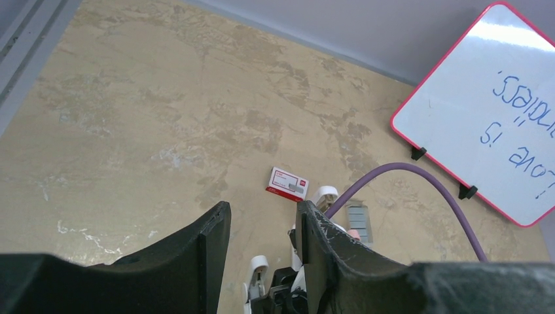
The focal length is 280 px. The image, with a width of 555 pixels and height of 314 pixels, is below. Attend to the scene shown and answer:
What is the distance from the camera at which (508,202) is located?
625 mm

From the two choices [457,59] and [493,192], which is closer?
[457,59]

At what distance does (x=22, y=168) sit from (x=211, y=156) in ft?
0.81

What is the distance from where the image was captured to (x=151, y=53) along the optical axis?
50.3cm

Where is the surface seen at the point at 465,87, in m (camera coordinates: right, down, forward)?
(0.371, -0.146, 0.563)

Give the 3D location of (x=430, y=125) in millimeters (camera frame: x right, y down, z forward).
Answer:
(316, -72, 595)

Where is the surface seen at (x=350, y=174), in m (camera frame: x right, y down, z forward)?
(0.136, 0.029, 0.556)

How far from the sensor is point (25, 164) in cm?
37.0

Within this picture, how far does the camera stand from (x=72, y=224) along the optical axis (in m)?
0.36

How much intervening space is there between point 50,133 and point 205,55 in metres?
0.29

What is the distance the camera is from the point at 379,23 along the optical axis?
2.040ft

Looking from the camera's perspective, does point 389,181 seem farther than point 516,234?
No

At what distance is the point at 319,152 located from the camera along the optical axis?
551 mm

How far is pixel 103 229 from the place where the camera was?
373 millimetres

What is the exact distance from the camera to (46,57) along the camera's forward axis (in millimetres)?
435

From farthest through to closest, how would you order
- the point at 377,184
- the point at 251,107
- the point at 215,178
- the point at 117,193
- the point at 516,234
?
1. the point at 516,234
2. the point at 377,184
3. the point at 251,107
4. the point at 215,178
5. the point at 117,193

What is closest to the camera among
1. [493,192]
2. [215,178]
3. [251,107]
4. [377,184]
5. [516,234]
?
[215,178]

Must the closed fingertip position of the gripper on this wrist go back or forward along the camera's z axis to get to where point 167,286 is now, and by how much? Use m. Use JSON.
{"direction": "back", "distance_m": 0.087}

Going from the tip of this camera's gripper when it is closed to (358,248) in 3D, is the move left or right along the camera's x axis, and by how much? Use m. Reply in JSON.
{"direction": "right", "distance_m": 0.031}

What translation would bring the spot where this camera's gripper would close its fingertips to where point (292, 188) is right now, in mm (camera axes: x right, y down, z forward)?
(25, 25, 333)

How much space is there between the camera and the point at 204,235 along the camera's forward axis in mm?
94

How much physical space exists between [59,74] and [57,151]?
132mm

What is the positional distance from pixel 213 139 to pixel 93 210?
0.20 m

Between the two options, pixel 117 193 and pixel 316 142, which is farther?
pixel 316 142

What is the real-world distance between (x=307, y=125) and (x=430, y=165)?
315mm

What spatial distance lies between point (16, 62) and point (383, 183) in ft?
2.16

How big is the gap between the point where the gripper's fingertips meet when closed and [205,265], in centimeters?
5.9
